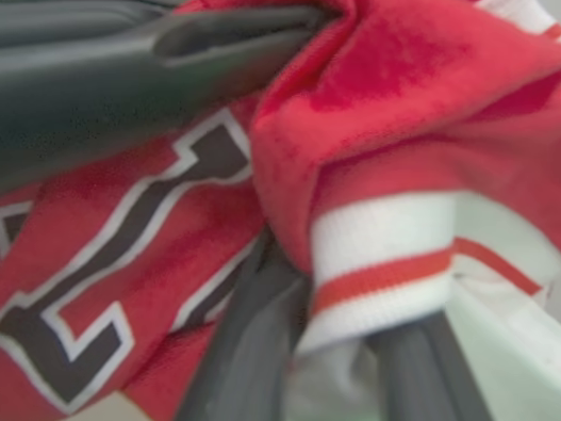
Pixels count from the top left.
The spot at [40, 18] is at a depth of 8.8 centimetres.
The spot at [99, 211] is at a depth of 10.1 centimetres.
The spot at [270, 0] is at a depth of 8.8 centimetres.
